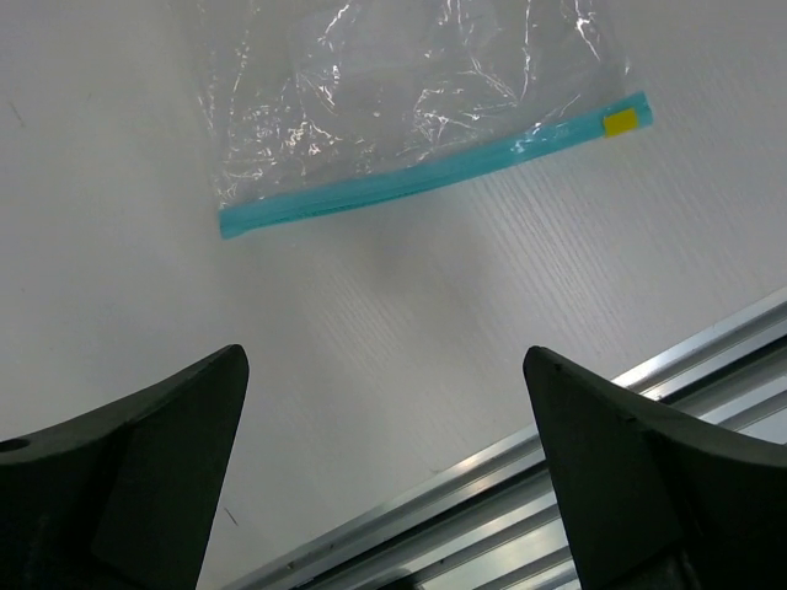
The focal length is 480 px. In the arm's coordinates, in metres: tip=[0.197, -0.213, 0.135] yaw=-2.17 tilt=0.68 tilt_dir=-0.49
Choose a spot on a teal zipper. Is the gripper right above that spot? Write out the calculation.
Teal zipper: pixel (507, 153)
Spot straight below the gripper: (411, 292)
Offset right in the image ≈ 0.049 m
Offset up in the image ≈ 0.076 m
Image right, in the arm's axes = (cos(yaw), sin(yaw)) = (cos(-2.17), sin(-2.17)) = (-0.564, -0.826)
Image up, in the arm's axes = (-sin(yaw), cos(yaw)) = (0.826, -0.564)
Move = offset right × image right + offset up × image up = 0.049 × (-0.564, -0.826) + 0.076 × (0.826, -0.564) = (0.035, -0.083) m
Target = tip + move = (0.197, -0.213) + (0.035, -0.083) = (0.232, -0.296) m
Length of the move = √(0.035² + (-0.083)²) = 0.090 m
Lined up (within 0.02 m)? 0.090 ≥ 0.02, so no
